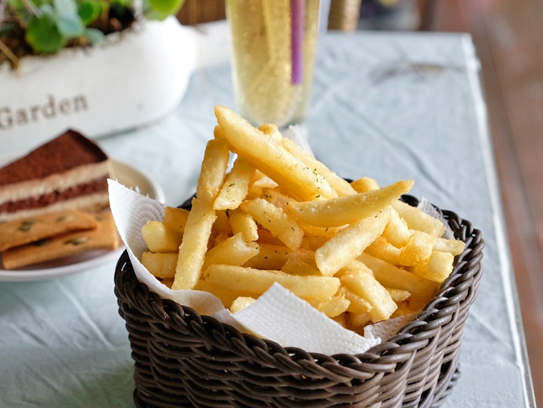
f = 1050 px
Next: overall length of the basket rim at (375, 351). (in centimetres)
It's about 16.2 centimetres long.
How much does the golden french fry at (270, 278) measure along its longest side, in centimetres?
Probably 6.1 centimetres.
Is the tiramisu cake slice at (39, 184) or is the pile of french fries at (297, 232) the farther one from the camera?
The tiramisu cake slice is further.
